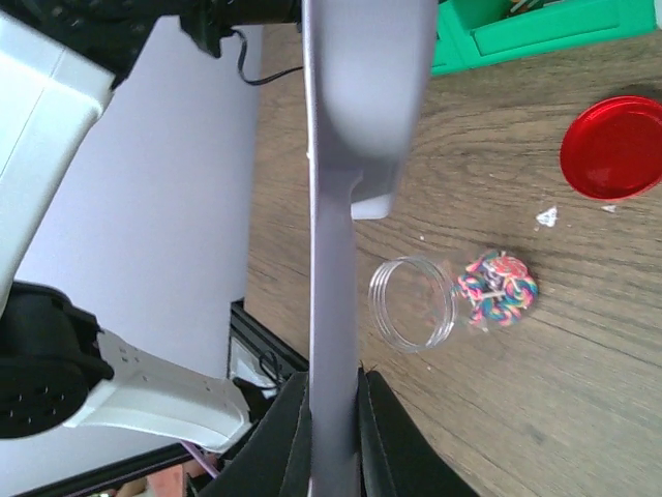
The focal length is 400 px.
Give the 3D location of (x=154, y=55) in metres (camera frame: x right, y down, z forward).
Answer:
(-0.267, -0.296, 0.613)

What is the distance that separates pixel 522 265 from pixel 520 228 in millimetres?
31

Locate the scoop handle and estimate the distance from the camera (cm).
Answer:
[333, 270], 8.6 cm

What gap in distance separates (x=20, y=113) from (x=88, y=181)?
18.51 inches

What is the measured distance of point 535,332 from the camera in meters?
0.313

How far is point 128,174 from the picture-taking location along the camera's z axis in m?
0.631

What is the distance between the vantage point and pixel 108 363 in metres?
0.303

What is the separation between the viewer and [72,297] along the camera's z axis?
62.6 cm

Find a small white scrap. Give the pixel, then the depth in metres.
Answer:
(547, 215), 0.302 metres

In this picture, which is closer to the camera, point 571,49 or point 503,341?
point 571,49

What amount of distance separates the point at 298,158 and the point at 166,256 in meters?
0.302

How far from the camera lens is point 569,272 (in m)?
0.291

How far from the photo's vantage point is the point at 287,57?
0.586m

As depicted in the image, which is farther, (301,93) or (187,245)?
(187,245)

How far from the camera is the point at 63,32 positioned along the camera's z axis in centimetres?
17.6

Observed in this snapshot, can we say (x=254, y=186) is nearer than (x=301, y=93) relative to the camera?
No

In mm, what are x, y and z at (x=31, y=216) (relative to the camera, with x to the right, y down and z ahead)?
(-159, -17, 214)

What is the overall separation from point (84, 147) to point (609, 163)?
641 millimetres

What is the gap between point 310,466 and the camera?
0.075 metres
